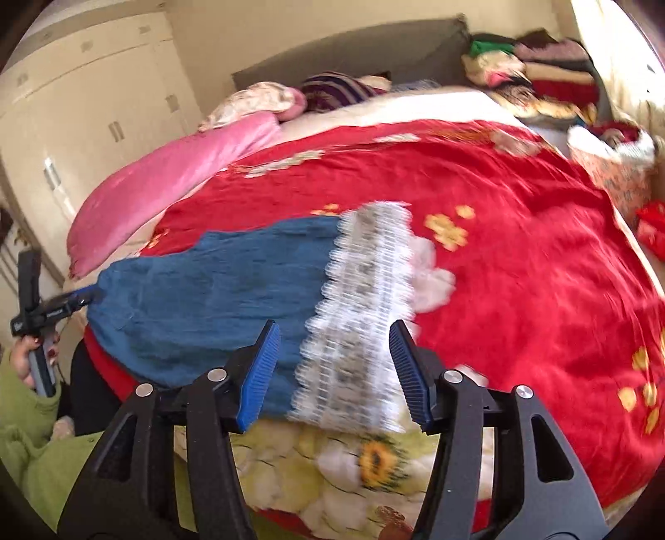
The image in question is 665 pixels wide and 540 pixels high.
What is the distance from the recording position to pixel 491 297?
0.163 m

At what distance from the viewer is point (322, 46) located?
1536 mm

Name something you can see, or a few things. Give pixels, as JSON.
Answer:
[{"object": "lace hem", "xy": [361, 315]}]

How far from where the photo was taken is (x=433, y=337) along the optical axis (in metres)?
0.158

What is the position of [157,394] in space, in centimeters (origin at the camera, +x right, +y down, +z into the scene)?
(-5.7, 4.2, 6.1)

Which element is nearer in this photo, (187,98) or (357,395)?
(357,395)

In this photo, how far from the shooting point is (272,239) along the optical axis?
10.73 inches

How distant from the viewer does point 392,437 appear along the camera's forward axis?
0.400 feet

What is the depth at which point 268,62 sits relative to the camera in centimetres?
173.2

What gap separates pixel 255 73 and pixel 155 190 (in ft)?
6.253

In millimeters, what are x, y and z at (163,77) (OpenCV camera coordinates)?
(-1848, -2067, 1774)

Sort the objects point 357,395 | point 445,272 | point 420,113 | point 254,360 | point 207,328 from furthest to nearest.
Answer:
point 420,113 > point 207,328 > point 445,272 > point 357,395 > point 254,360

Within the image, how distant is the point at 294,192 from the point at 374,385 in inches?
13.52

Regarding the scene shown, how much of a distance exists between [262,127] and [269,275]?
982mm

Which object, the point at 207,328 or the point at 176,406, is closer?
the point at 176,406

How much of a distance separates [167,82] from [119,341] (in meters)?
3.051

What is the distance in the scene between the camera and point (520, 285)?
6.34 inches

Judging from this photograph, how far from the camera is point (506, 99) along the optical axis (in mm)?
945
